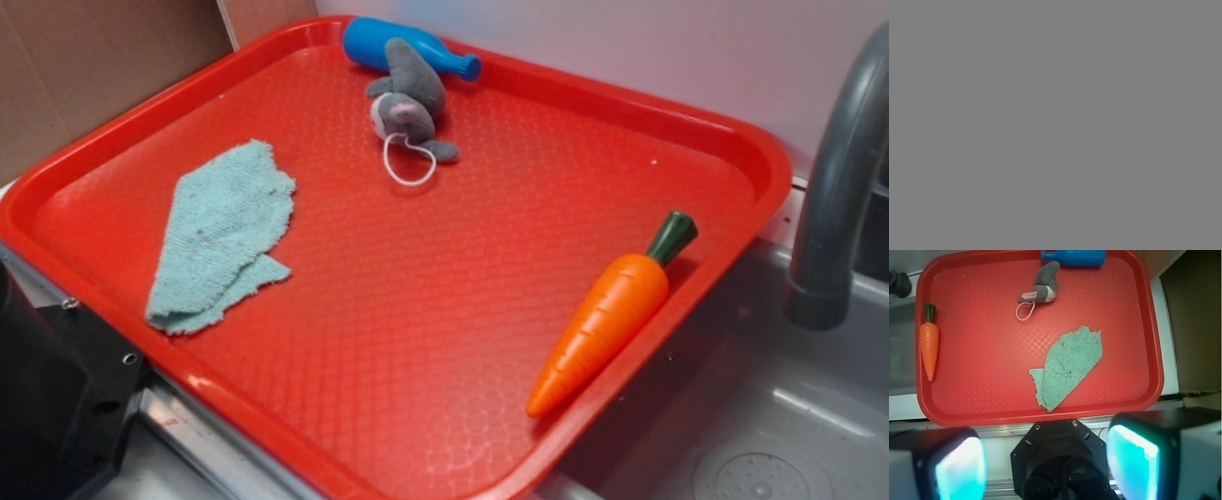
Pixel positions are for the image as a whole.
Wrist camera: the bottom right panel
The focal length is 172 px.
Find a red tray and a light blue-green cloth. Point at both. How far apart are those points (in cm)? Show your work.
Red tray: pixel (993, 401), depth ~ 28.6 cm
Light blue-green cloth: pixel (1068, 367), depth ~ 28.2 cm
Difference across the image ~ 13.6 cm
Depth difference = 28.6 - 28.2 = 0.4 cm
Total distance = sqrt(difference across the image**2 + depth difference**2) = sqrt(13.6**2 + 0.4**2) = 13.6 cm
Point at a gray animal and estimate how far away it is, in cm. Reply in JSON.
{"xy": [1043, 286], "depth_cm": 26.4}
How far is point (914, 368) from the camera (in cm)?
30.0
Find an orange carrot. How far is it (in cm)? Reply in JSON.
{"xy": [929, 343], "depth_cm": 27.6}
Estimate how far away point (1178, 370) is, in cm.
29.4
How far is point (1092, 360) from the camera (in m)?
0.284
